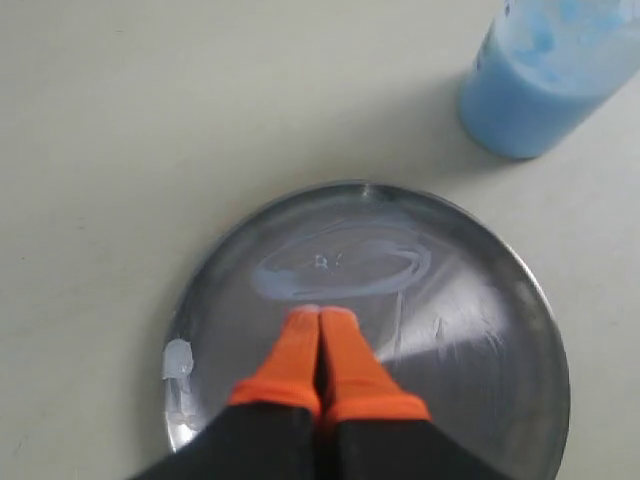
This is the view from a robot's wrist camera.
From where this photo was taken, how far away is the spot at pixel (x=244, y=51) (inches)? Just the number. 15.8
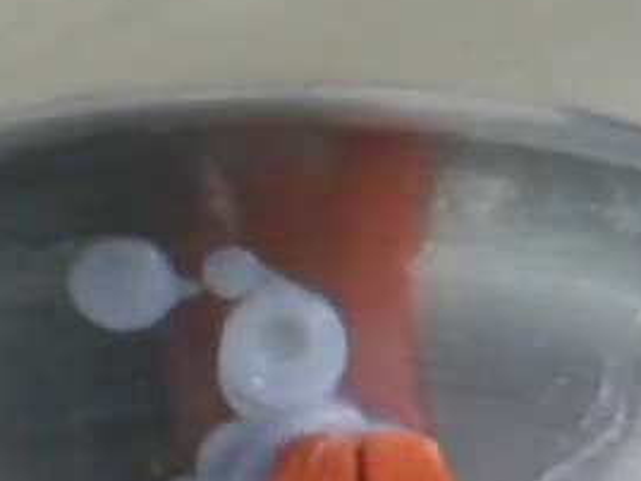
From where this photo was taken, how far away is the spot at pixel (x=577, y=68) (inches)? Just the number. 4.8
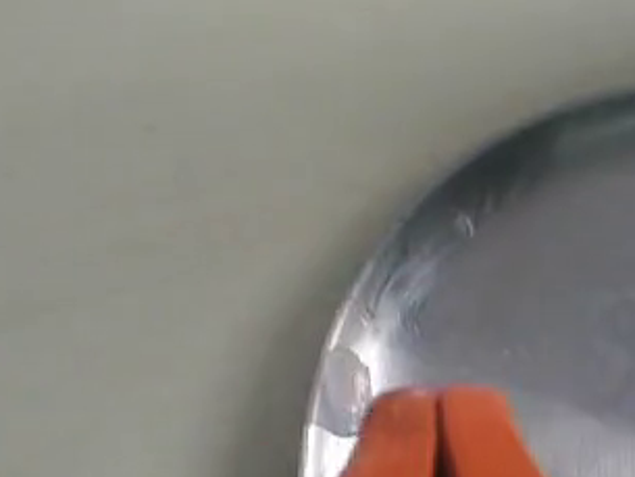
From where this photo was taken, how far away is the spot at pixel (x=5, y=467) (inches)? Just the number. 12.0
